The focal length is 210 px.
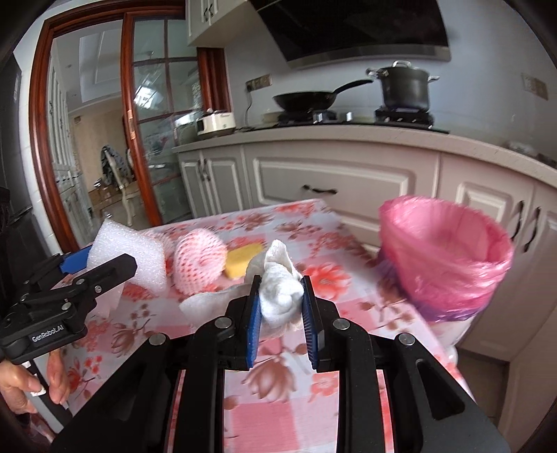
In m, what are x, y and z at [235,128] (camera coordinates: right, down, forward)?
(-0.335, -0.767, 1.464)

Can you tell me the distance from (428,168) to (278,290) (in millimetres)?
534

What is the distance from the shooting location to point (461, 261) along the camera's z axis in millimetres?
181

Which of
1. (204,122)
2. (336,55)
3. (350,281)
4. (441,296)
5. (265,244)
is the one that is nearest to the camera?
(441,296)

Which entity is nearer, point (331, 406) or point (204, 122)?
point (331, 406)

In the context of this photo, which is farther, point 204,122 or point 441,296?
point 204,122

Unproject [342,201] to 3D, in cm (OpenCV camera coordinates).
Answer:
(19.9, -9.3, 67.0)

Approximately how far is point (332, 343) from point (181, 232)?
1.706ft

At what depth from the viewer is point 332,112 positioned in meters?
0.889

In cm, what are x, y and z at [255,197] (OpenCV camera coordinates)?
(-11.0, -14.6, 95.7)

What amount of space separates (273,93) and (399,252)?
142.1cm

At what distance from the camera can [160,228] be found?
21.91 inches

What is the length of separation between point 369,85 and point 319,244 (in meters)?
0.992

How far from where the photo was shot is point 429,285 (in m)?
0.217

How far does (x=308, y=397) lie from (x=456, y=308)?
0.709ft

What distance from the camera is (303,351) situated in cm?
20.9

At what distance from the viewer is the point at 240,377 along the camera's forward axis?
185 millimetres

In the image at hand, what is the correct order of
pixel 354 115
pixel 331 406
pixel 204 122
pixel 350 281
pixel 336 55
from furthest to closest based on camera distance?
pixel 204 122, pixel 354 115, pixel 336 55, pixel 350 281, pixel 331 406

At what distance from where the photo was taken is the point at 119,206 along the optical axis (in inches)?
131.72

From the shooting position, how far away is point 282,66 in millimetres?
1117

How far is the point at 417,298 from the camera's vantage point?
229 mm

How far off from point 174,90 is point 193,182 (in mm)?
844

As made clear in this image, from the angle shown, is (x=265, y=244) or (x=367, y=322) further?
(x=265, y=244)
